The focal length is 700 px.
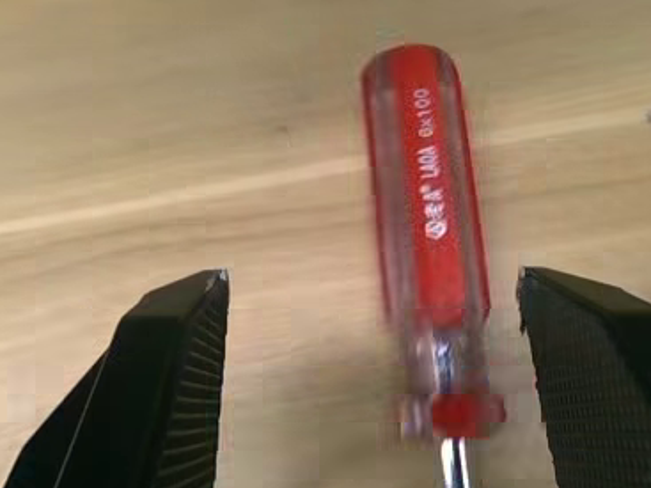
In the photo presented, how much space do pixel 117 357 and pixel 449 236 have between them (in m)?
0.089

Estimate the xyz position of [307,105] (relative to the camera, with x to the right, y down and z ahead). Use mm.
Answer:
(-4, -34, 171)

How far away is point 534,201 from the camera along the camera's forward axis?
159mm

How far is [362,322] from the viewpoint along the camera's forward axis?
6.13 inches

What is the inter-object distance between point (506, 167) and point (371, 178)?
0.031 m

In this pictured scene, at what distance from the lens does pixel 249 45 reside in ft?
0.579

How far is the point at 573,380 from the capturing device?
85mm

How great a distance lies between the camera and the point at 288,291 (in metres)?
0.160

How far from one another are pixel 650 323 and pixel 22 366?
0.138m

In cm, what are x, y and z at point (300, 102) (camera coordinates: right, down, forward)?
(-0.6, -3.5, 17.1)

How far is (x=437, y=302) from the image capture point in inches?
5.70

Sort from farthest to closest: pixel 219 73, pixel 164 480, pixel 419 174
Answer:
pixel 219 73
pixel 419 174
pixel 164 480

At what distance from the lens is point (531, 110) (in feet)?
0.537

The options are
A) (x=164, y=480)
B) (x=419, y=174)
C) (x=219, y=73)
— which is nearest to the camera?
(x=164, y=480)

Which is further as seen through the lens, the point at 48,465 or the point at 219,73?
the point at 219,73

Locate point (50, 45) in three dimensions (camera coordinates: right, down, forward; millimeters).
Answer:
(-73, -53, 184)

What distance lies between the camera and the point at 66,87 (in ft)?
0.590

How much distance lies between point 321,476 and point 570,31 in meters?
0.118

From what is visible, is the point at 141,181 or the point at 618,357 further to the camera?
the point at 141,181

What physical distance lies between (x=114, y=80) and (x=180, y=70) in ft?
0.057

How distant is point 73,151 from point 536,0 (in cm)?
12.1

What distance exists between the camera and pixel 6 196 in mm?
174

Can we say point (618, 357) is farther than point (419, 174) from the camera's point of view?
No
